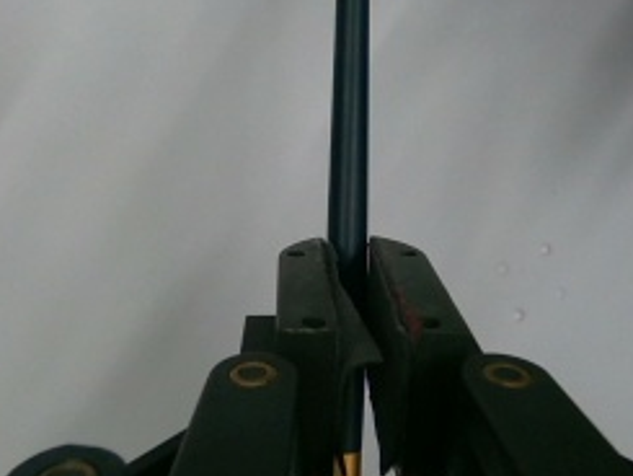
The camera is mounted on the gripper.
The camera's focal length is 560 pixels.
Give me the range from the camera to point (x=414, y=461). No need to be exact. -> 3 inches.
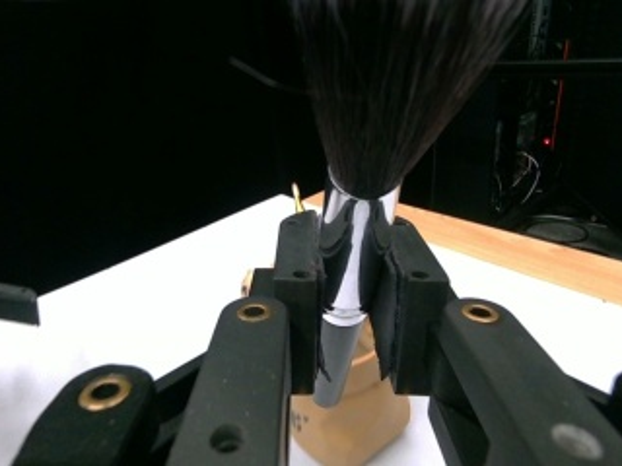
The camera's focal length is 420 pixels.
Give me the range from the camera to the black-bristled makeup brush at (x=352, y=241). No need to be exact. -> 3 inches.
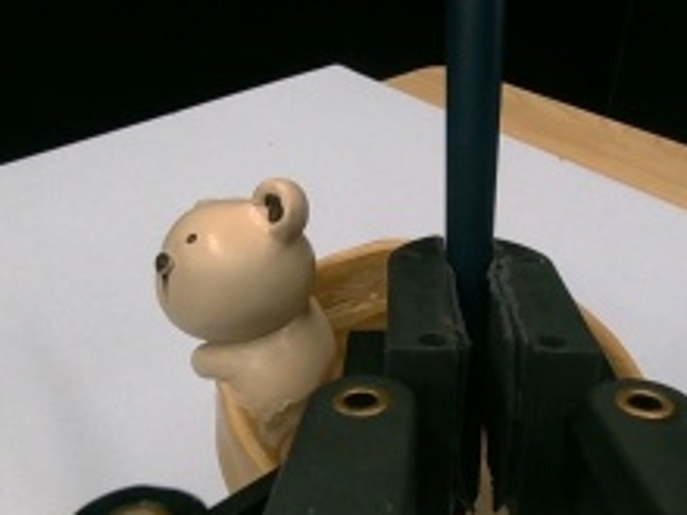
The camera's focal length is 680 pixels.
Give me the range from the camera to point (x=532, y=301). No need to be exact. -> 3 inches.
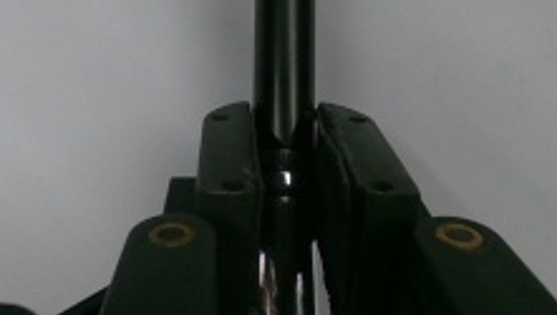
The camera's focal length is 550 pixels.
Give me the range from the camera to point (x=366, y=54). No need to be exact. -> 5 inches.
